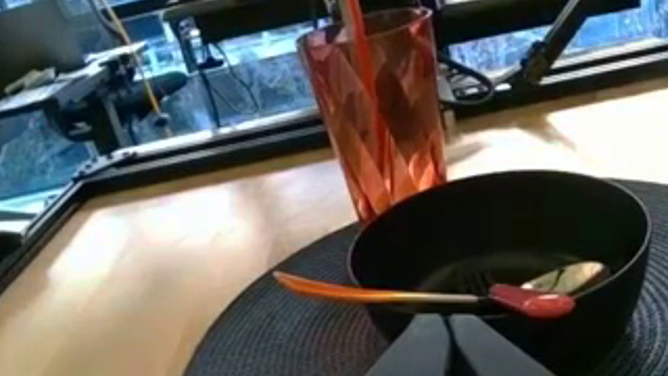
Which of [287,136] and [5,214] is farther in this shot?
[5,214]

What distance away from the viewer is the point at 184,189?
0.735 m

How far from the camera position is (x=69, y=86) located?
219.3 centimetres

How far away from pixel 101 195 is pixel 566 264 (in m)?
0.552

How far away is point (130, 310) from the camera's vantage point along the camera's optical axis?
1.657 ft

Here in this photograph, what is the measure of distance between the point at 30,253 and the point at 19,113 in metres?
1.646

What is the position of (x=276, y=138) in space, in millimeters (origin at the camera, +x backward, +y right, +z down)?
(-770, -63, -54)

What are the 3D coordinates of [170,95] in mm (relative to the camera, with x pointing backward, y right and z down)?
(-2905, -678, -384)

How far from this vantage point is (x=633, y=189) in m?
0.482

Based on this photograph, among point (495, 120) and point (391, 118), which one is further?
point (495, 120)

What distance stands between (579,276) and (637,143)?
0.241 meters

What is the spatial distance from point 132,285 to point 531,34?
765 mm

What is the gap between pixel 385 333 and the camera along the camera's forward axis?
14.68 inches

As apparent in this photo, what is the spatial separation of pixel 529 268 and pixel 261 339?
173mm

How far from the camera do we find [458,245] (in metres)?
0.434

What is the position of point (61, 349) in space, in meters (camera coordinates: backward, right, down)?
(-0.473, -0.187, 0.112)

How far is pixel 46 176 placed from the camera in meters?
3.393

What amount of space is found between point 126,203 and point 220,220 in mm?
158

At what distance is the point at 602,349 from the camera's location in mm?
320

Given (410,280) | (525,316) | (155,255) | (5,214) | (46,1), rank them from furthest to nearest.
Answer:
(5,214) → (46,1) → (155,255) → (410,280) → (525,316)

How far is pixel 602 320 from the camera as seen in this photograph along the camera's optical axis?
304 mm

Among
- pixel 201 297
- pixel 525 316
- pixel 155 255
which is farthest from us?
pixel 155 255

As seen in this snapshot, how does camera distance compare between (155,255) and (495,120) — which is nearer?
(155,255)
